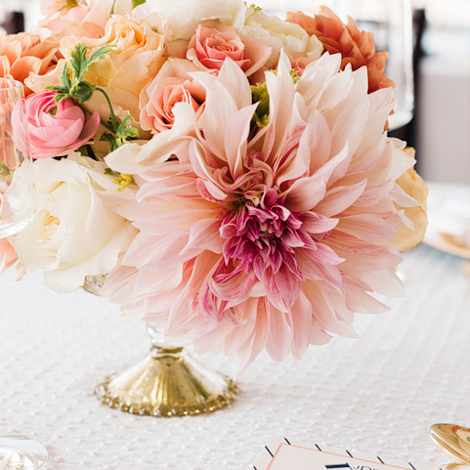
The large blush dahlia width?
[a] 68.7 cm
[b] 17.7 cm
[c] 43.7 cm
[d] 27.8 cm

b

Estimate how far from the lens the gold footed vase is.
[a] 42.6 cm
[b] 12.2 cm
[c] 22.8 cm
[d] 79.8 cm

d

